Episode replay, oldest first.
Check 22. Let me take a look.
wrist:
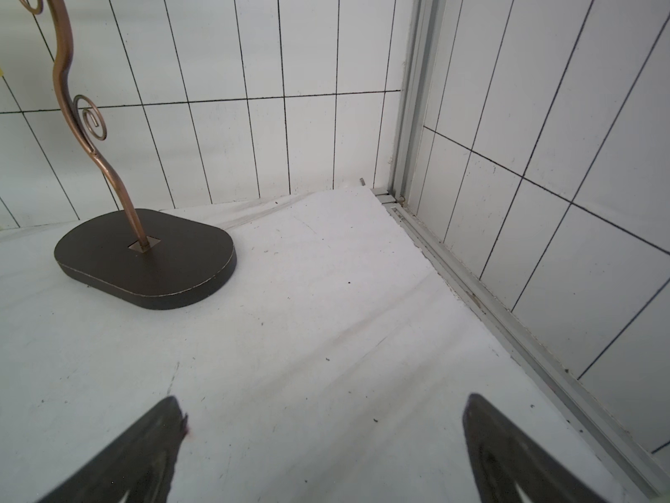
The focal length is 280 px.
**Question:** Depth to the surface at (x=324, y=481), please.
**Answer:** 6.6 inches

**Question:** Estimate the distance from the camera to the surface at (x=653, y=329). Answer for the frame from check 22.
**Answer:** 8.4 inches

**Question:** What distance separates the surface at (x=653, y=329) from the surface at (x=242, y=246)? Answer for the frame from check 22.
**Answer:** 14.6 inches

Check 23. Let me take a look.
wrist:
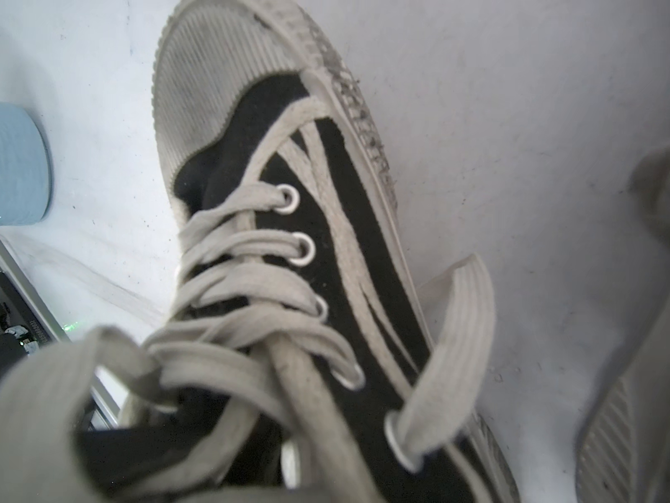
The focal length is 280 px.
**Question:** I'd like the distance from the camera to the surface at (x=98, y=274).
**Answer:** 8.9 inches

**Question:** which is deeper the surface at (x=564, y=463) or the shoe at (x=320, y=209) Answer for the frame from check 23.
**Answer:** the surface at (x=564, y=463)

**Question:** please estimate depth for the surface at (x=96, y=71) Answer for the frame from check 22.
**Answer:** 12.7 inches

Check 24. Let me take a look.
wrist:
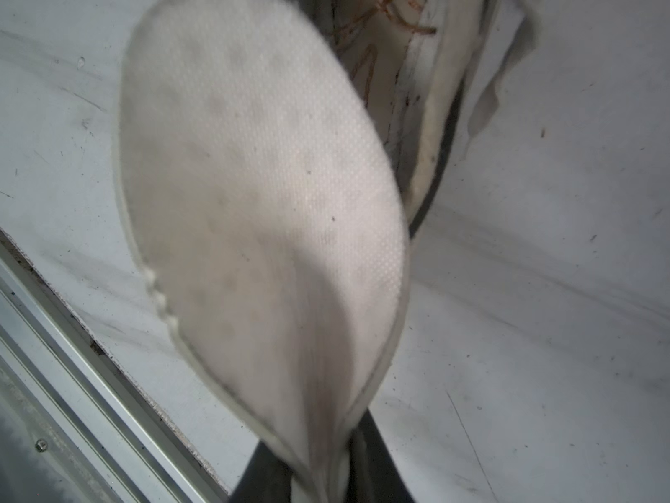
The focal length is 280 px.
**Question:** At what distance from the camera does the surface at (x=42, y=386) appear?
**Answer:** 8.2 inches

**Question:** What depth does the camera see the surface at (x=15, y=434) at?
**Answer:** 8.4 inches

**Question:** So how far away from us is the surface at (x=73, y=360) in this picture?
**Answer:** 8.0 inches

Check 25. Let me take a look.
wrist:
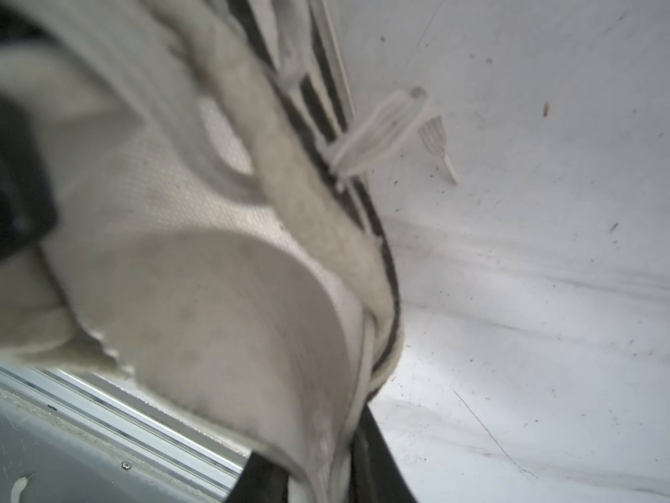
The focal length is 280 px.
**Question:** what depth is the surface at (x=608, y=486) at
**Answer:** 7.7 inches

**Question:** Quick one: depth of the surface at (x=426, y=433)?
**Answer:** 7.8 inches

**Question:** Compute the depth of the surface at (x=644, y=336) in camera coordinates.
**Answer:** 6.0 inches

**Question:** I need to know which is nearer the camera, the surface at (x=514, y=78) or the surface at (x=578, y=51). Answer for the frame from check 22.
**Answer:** the surface at (x=578, y=51)

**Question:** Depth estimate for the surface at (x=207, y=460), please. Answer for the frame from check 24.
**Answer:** 7.8 inches

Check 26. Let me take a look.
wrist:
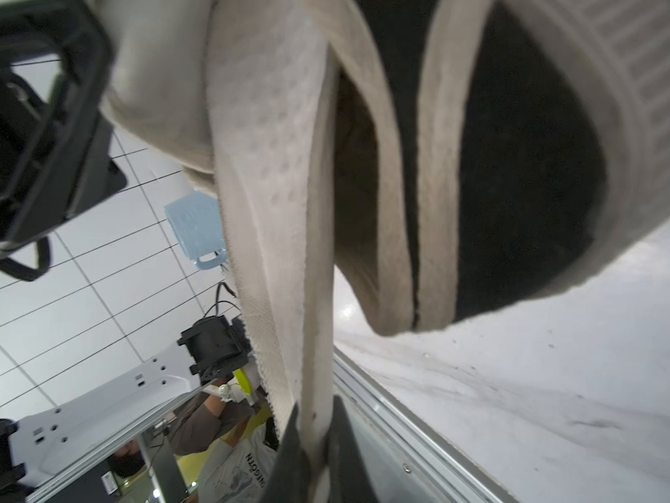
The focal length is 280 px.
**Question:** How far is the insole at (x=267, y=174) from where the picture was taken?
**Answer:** 2.8 inches

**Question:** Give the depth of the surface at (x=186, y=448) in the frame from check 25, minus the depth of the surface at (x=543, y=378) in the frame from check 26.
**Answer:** 4.0 inches

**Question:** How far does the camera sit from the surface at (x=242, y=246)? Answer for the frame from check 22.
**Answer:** 13.6 inches

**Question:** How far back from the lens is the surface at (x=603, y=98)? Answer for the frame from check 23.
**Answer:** 4.0 inches

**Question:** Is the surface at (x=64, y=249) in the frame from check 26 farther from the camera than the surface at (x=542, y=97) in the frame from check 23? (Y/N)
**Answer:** Y

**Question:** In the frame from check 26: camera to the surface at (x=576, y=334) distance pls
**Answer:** 4.7 inches

